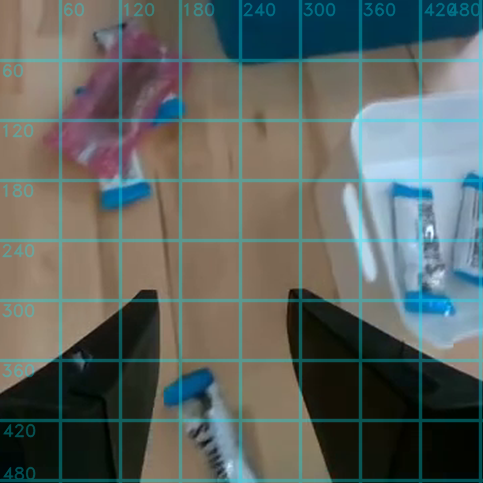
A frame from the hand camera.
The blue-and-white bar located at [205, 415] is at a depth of 26 cm.
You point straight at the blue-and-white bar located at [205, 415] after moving 0 cm left and 13 cm down.
